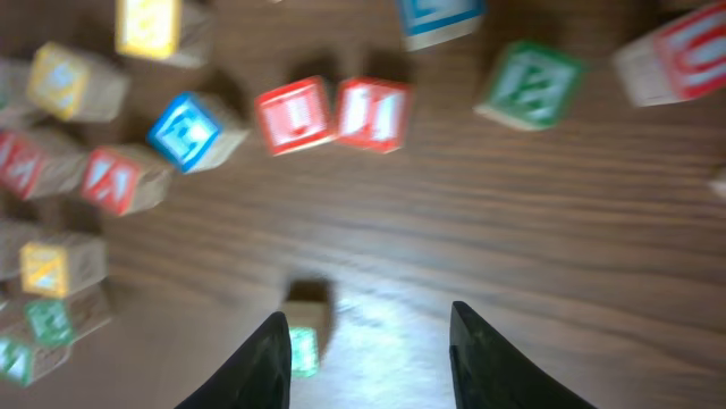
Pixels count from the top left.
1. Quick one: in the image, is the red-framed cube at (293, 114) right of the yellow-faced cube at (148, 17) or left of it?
Right.
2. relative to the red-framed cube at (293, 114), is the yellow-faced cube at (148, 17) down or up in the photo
Up.
